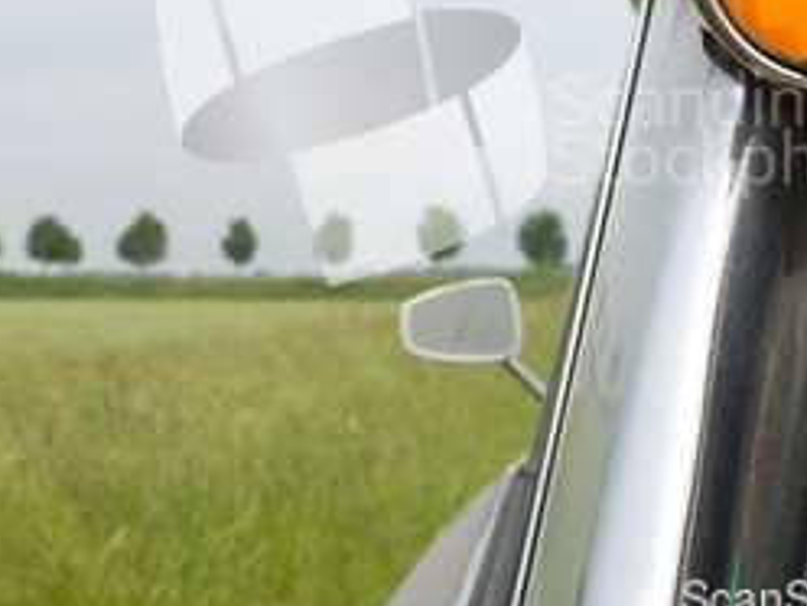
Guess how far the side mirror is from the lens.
5.5 ft
